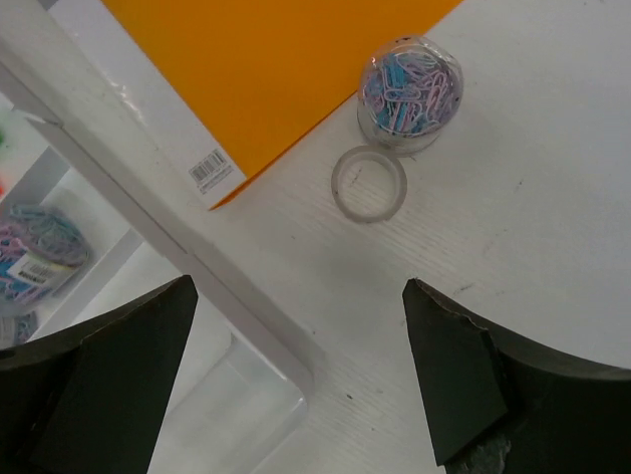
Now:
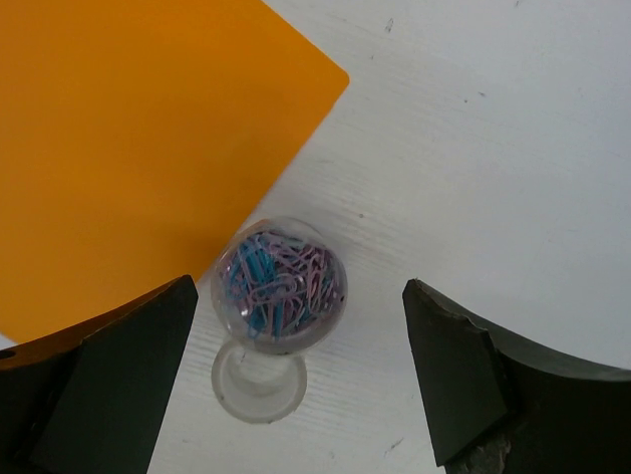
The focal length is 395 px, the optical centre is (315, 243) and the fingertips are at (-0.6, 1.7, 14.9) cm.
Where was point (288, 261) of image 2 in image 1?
[418, 77]
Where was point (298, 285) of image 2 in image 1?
[422, 95]
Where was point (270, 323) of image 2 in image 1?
[393, 122]
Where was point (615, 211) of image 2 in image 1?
out of view
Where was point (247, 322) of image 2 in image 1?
[376, 118]
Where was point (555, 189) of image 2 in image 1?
out of view
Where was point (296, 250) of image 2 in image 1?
[427, 69]
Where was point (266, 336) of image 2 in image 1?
[388, 131]
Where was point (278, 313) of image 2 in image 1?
[402, 111]
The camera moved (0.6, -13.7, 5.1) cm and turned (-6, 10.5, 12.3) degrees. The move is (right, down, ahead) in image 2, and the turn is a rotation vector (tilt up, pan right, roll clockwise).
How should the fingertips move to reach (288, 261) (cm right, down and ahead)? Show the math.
Match in image 1: (418, 77)
Lens distortion: small
With the camera's turn undone = (418, 77) rotated by (6, -10.5, -12.3) degrees = (304, 19)
Disparity in y = 19 - 261 = -242 px
Pixels from centre = 19 - 243 = -224 px
Depth = (focal length * move down - pixels from centre * move ahead) / disparity = (395 * (-13.7) - (-224) * 5.1) / (-242) = (-5411.5 - (-1142.4)) / (-242) = -4269.1 / (-242) = 17.6 cm
Right of the camera = (x - centre x) * depth / focal length = (288 - 315) * 17.6 / 395 = -1.2 cm
Down from the camera = (y - centre y) * depth / focal length = (261 - 243) * 17.6 / 395 = 0.8 cm
Offset = (right, down, depth) - fingertips = (-1.2, 0.8, 17.6) - (-0.6, 1.7, 14.9) = (-0.6, -0.9, 2.7) cm
If I closed now, would that point be between the fingertips? no
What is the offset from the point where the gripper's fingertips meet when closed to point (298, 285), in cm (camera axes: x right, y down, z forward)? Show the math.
Match in image 1: (422, 95)
Lens distortion: small
With the camera's turn undone = (422, 95) rotated by (6, -10.5, -12.3) degrees = (312, 38)
Disparity in y = 38 - 285 = -247 px
Pixels from centre = 38 - 243 = -205 px
Depth = (focal length * move down - pixels from centre * move ahead) / disparity = (395 * (-13.7) - (-205) * 5.1) / (-247) = (-5411.5 - (-1045.5)) / (-247) = -4366 / (-247) = 17.7 cm
Right of the camera = (x - centre x) * depth / focal length = (298 - 315) * 17.7 / 395 = -0.8 cm
Down from the camera = (y - centre y) * depth / focal length = (285 - 243) * 17.7 / 395 = 1.9 cm
Offset = (right, down, depth) - fingertips = (-0.8, 1.9, 17.7) - (-0.6, 1.7, 14.9) = (-0.2, 0.2, 2.8) cm
If I closed now, would that point be between the fingertips? no
